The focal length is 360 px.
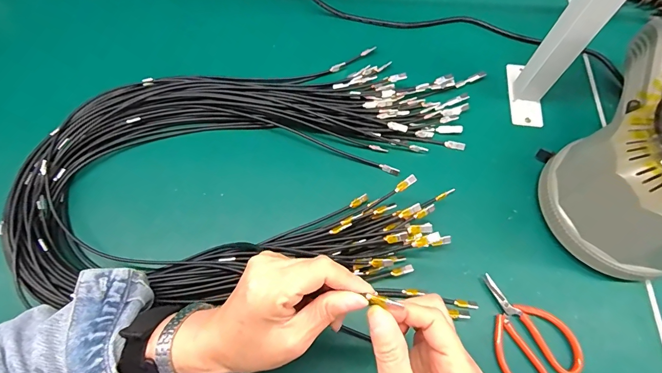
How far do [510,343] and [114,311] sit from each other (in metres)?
0.364

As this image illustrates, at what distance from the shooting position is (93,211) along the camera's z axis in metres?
0.424

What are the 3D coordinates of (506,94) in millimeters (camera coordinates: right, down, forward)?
(234, -123, 493)

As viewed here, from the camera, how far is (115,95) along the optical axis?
1.483 ft

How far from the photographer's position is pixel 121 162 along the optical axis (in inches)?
17.74

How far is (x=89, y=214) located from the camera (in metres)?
0.422

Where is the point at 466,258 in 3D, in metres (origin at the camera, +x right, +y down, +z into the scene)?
(0.148, 0.079, 0.398)

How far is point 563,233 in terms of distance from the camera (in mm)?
391

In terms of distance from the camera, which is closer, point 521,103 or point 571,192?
point 571,192

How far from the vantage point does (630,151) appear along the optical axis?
324mm

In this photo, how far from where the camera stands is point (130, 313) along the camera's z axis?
282mm

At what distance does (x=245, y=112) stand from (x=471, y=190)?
294 millimetres

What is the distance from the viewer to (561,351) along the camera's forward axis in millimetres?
356

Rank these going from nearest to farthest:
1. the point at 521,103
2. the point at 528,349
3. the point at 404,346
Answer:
1. the point at 404,346
2. the point at 528,349
3. the point at 521,103

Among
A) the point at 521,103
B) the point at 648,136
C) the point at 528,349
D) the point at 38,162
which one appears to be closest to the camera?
the point at 648,136

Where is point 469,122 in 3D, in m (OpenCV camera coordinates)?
(0.177, -0.081, 0.470)

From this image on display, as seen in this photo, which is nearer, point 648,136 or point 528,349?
point 648,136

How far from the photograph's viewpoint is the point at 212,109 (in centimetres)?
46.2

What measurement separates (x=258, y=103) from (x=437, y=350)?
1.152ft

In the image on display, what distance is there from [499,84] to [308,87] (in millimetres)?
258

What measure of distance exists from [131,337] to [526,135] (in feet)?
1.557

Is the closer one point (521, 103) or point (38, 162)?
point (38, 162)

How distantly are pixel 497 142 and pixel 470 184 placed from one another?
7.1 centimetres
